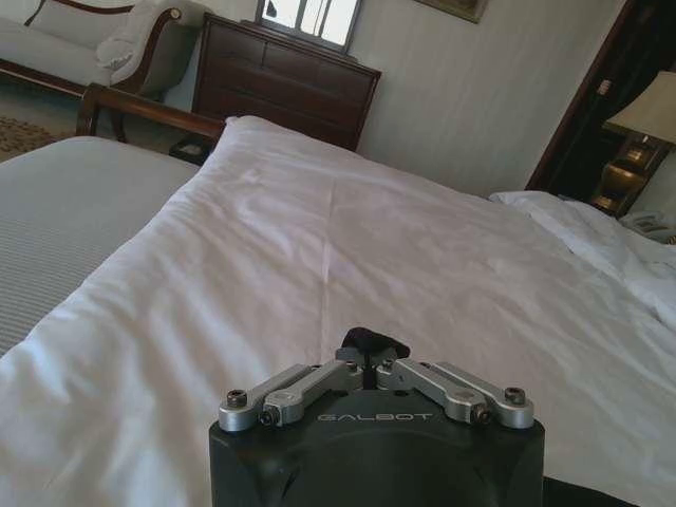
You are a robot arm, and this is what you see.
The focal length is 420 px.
Q: In terms of distance to the camera, which is greater: the spot at pixel (596,303) or the spot at pixel (494,174)?
A: the spot at pixel (494,174)
Q: Is the spot at pixel (408,155) more remote from the camera than the spot at pixel (123,429)?
A: yes
Q: What's the as-the-crow-flies distance from the spot at pixel (596,303) to the spot at pixel (536,19)? Spell it out.
A: two hundred ninety-two centimetres
